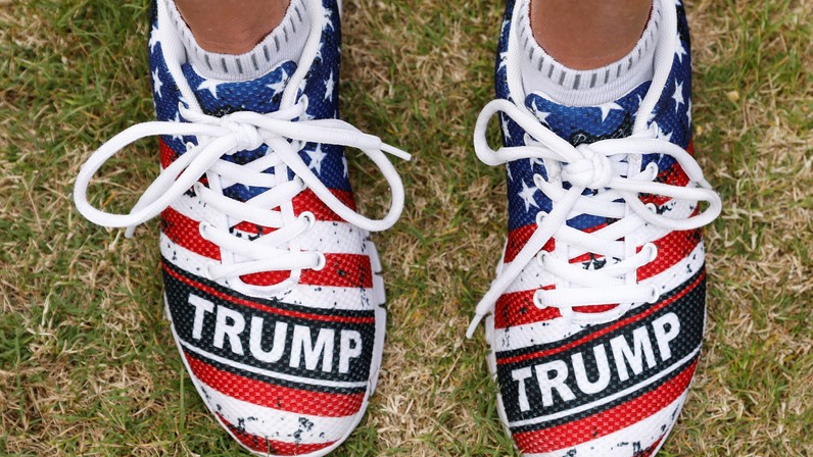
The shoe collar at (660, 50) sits 56.3 centimetres from the camera.
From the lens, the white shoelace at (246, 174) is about 58.7 centimetres away.
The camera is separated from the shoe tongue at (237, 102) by 56.5 centimetres.
